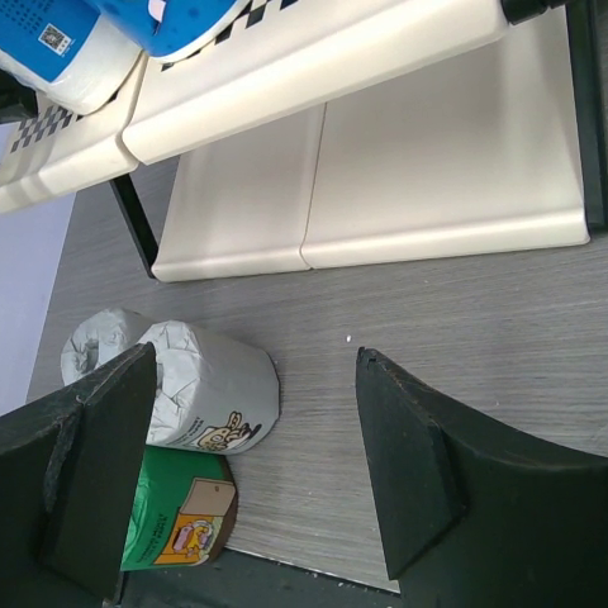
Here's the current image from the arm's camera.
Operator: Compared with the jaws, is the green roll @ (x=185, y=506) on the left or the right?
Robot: left
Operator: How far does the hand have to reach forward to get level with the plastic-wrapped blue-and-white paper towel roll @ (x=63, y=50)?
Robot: 26.4 cm
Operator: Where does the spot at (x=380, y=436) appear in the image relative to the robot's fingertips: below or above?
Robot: below
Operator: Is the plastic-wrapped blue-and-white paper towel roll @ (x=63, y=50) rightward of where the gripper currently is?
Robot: no
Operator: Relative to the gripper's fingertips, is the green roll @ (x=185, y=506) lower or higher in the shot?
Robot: lower
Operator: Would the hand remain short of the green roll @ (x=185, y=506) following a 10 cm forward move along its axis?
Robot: no
